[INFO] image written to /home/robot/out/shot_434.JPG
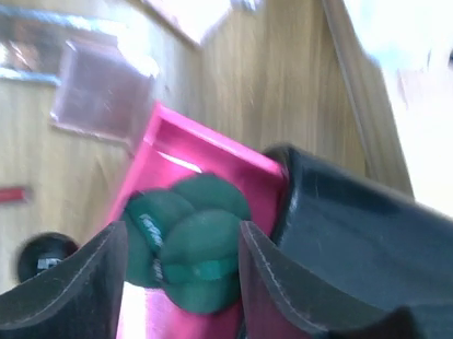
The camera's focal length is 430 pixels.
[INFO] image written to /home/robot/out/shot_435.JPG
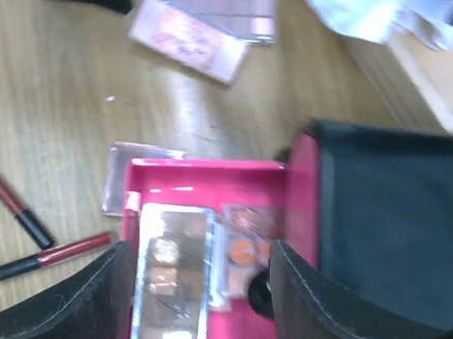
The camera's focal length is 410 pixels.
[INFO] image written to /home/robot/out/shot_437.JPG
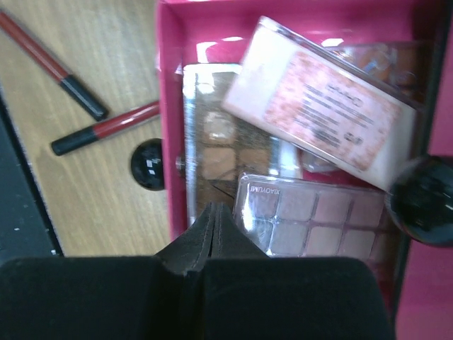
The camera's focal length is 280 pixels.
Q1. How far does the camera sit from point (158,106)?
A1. 8.7 inches

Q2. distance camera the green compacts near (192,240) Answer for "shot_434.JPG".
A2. 8.1 inches

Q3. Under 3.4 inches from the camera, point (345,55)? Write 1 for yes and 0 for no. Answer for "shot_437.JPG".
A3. 0

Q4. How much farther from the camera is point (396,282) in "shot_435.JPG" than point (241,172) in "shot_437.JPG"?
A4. 1.5 inches

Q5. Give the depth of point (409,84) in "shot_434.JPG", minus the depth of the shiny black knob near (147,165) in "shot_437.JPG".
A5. 11.0 inches

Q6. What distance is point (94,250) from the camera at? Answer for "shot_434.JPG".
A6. 4.4 inches

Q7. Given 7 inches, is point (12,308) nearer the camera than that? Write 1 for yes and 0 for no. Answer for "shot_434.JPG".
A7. 1

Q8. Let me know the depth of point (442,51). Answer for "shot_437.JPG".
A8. 4.2 inches

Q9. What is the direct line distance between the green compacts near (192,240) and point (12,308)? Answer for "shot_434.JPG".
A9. 5.2 inches

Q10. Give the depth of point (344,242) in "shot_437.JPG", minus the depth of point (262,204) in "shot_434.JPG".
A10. -3.3 inches

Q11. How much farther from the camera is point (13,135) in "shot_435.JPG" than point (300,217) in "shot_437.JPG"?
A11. 8.7 inches

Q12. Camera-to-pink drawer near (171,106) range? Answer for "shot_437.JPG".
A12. 5.4 inches

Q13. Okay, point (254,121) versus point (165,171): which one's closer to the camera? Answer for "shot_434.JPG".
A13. point (165,171)

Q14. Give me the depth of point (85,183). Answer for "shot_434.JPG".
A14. 13.3 inches

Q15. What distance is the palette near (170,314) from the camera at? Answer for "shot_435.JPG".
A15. 10.7 inches

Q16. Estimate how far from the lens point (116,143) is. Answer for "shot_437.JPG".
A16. 9.2 inches

